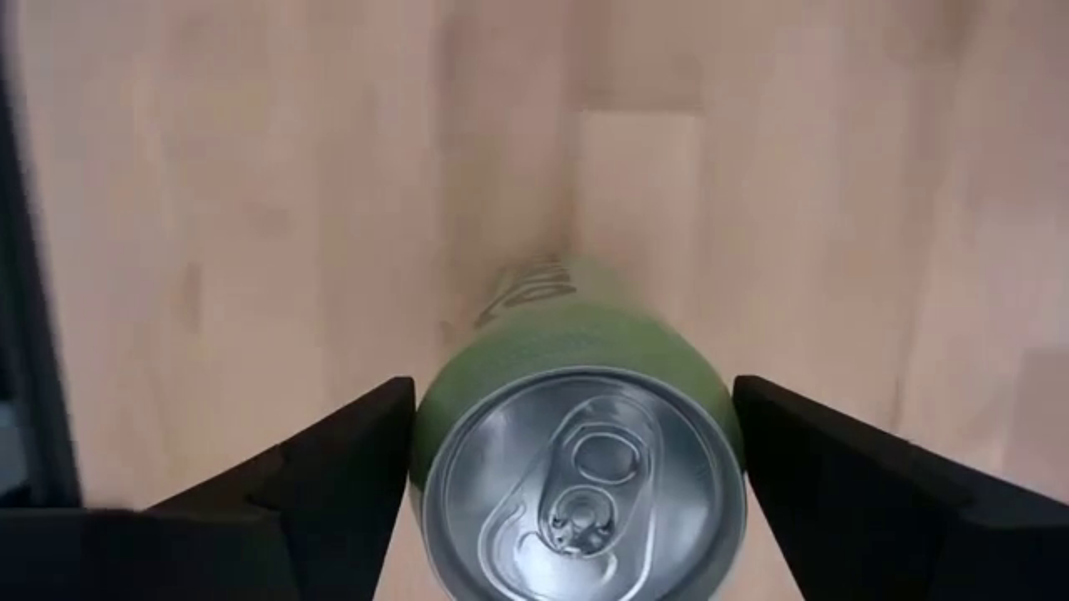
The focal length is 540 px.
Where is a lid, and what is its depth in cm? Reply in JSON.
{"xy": [585, 503], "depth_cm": 8.6}
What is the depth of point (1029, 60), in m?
0.188
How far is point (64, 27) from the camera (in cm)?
17.5
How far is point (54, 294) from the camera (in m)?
0.193
